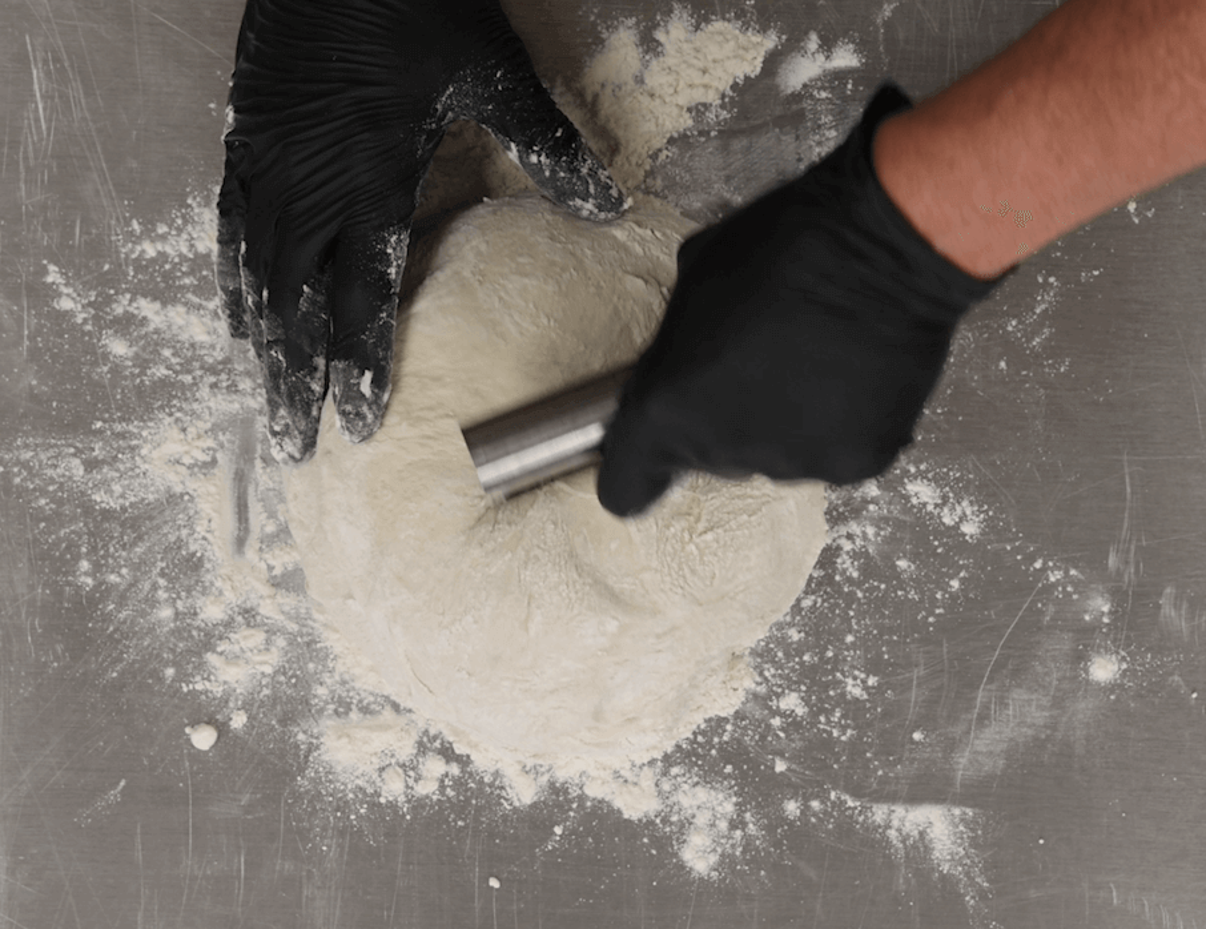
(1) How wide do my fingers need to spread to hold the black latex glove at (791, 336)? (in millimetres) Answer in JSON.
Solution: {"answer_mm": 94}
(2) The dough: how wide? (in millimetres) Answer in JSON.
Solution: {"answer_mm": 212}
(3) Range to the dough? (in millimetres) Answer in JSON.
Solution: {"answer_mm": 390}
